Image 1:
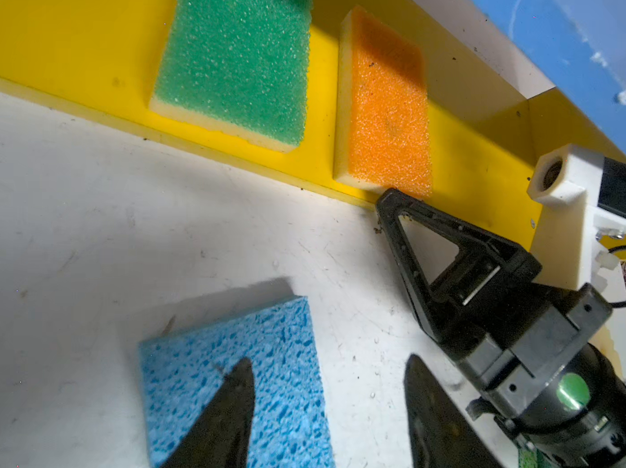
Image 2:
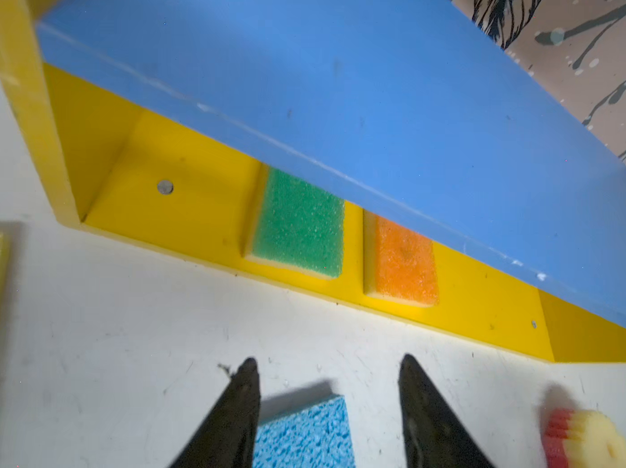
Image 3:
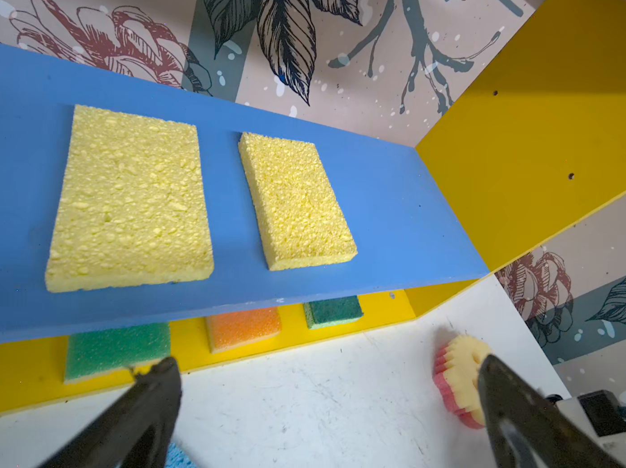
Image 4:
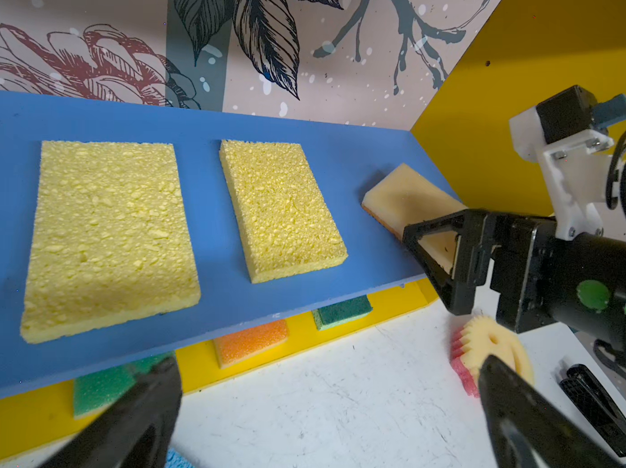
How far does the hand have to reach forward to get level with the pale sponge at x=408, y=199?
8.1 inches.
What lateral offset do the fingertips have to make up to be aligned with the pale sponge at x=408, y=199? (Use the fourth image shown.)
3.3 inches right.
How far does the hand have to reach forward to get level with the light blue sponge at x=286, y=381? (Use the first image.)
1.2 inches.
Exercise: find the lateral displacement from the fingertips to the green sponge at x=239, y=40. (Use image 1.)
1.6 inches left.
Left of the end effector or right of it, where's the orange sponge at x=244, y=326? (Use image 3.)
Left.
